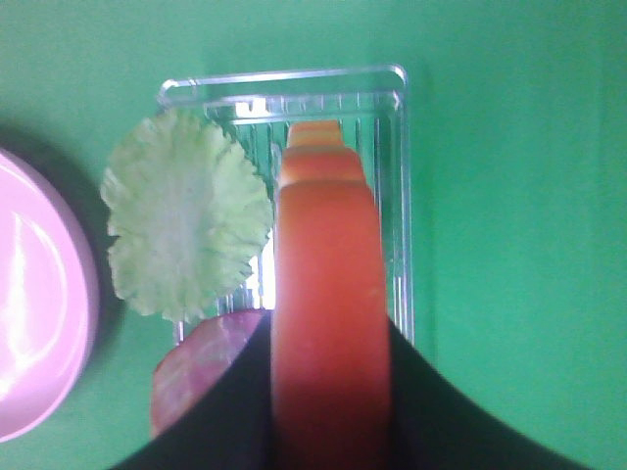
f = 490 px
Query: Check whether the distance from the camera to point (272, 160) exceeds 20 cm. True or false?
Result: True
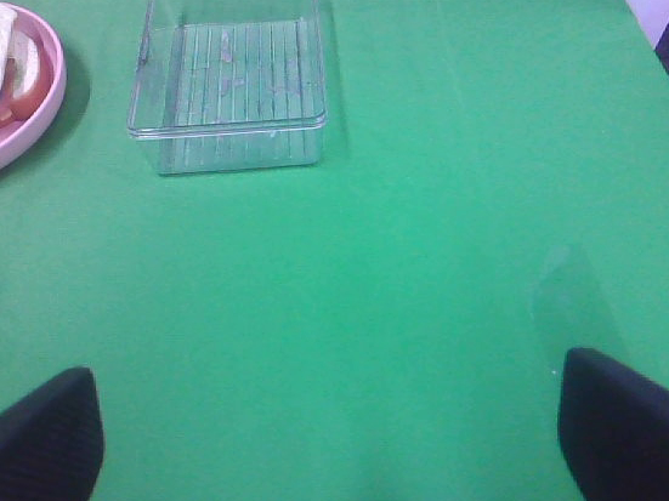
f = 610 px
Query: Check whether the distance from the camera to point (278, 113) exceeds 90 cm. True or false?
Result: False
